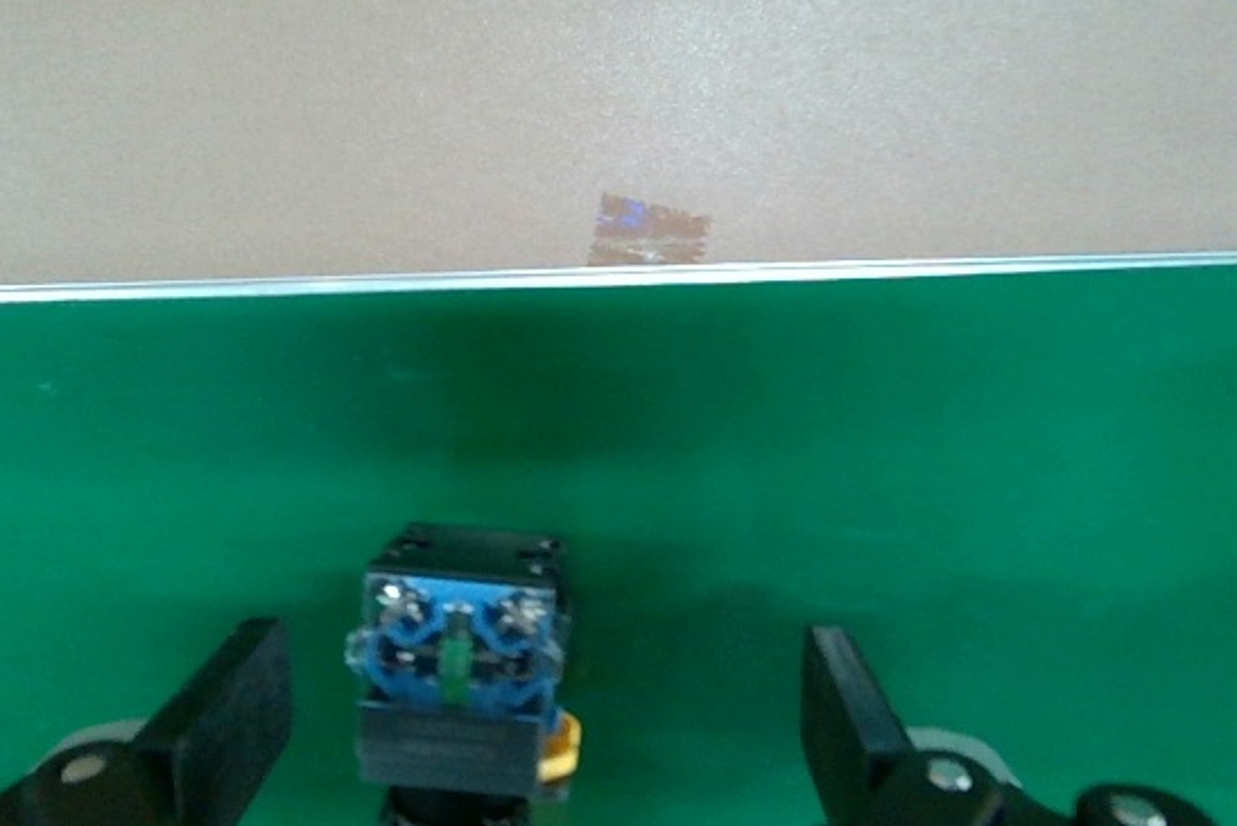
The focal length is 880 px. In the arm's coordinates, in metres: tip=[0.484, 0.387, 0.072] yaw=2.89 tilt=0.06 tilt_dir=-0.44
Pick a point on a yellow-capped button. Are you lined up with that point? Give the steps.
Yellow-capped button: at (460, 670)
Going straight down, the gripper lands at: (554, 646)
Offset right in the image ≈ -0.014 m
Offset up in the image ≈ 0.005 m (measured in the arm's xy plane; from this camera angle, the point appears below the landing spot)
Image right, in the arm's axes = (cos(yaw), sin(yaw)) = (cos(2.89), sin(2.89)) = (-0.969, 0.249)
Image up, in the arm's axes = (-sin(yaw), cos(yaw)) = (-0.249, -0.969)
Move = offset right · image right + offset up · image up = -0.014 · (-0.969, 0.249) + 0.005 · (-0.249, -0.969) = (0.012, -0.008) m
Target = tip + move = (0.484, 0.387) + (0.012, -0.008) = (0.496, 0.379) m
Distance to move = √(0.012² + (-0.008)²) = 0.014 m
Lined up (within 0.02 m)? 0.014 < 0.02, so yes
